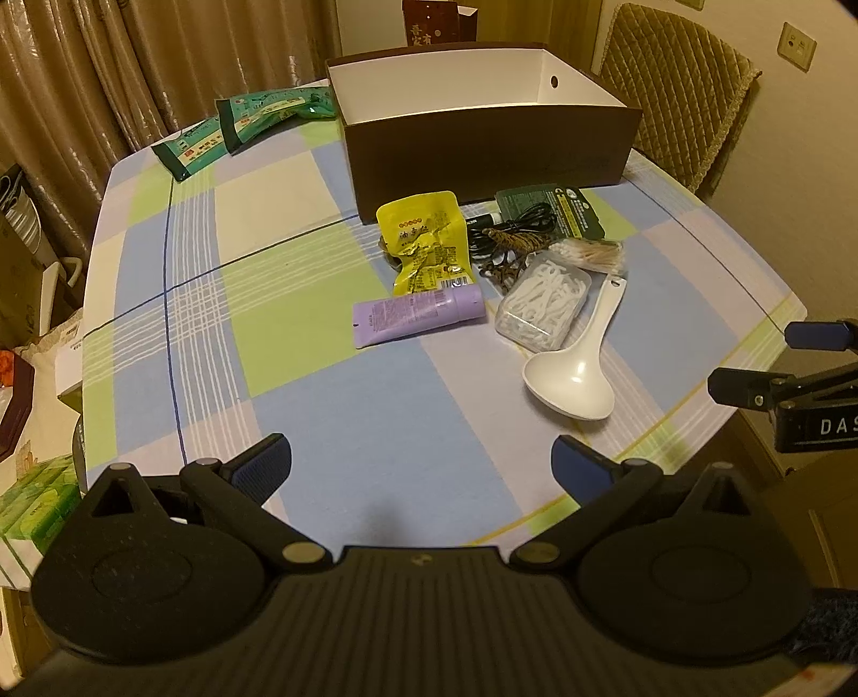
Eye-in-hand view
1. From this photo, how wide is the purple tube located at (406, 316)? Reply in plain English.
For the purple tube located at (406, 316), the width is 31 mm.
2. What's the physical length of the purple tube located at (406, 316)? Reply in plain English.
From one end to the other, the purple tube located at (406, 316) is roughly 107 mm.
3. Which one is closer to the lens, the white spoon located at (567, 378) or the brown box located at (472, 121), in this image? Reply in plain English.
Between the white spoon located at (567, 378) and the brown box located at (472, 121), the one closer to the camera is the white spoon.
